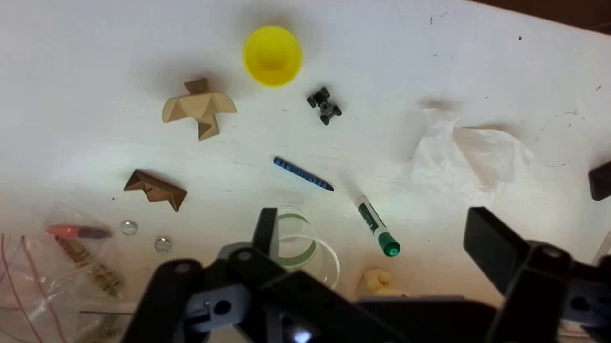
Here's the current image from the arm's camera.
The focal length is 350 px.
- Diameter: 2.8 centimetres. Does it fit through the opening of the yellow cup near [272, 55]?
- yes
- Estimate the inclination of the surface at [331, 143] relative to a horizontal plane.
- 0 degrees
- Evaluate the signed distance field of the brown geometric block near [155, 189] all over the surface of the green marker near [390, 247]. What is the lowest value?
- 20.9 centimetres
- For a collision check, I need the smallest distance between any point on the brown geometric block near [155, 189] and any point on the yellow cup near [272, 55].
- 15.8 centimetres
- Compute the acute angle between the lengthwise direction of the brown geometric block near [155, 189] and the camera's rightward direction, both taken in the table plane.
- 30 degrees
